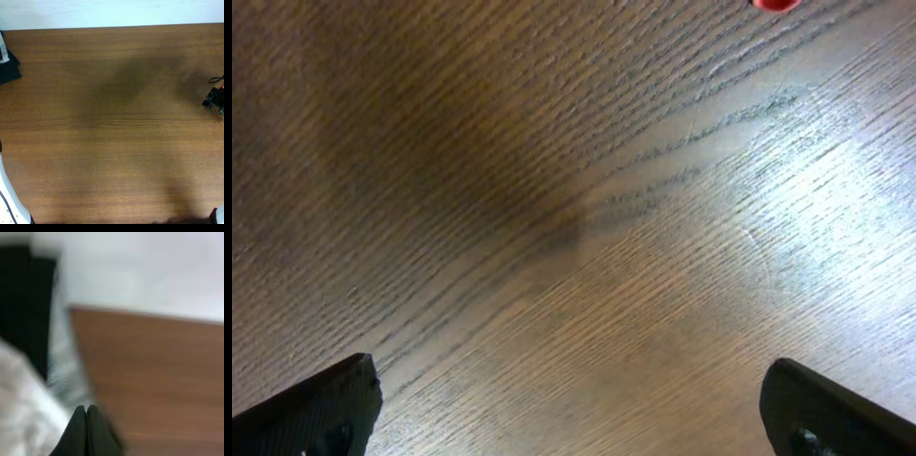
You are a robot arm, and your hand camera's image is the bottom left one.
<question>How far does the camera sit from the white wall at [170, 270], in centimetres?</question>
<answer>23.1 centimetres</answer>
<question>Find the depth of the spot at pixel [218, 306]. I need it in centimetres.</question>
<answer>27.4 centimetres</answer>
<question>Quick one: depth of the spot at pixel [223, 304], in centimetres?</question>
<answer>27.2 centimetres</answer>
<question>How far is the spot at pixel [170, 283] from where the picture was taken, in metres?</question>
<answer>0.242 metres</answer>
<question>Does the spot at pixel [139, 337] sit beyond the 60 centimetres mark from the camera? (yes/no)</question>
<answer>no</answer>
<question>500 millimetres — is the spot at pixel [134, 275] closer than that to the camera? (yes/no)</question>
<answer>yes</answer>
